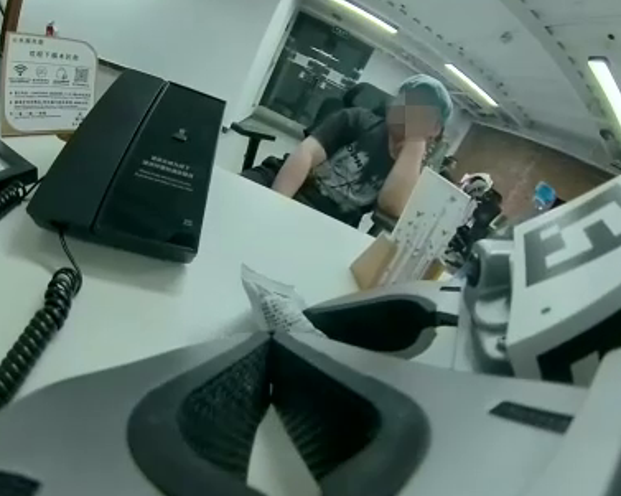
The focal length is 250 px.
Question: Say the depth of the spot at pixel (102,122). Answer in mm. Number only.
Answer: 142

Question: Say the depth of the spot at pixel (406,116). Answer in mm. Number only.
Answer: 750

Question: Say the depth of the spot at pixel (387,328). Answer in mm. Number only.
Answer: 161

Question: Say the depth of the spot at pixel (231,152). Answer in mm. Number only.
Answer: 2669

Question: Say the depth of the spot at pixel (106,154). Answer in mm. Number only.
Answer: 138

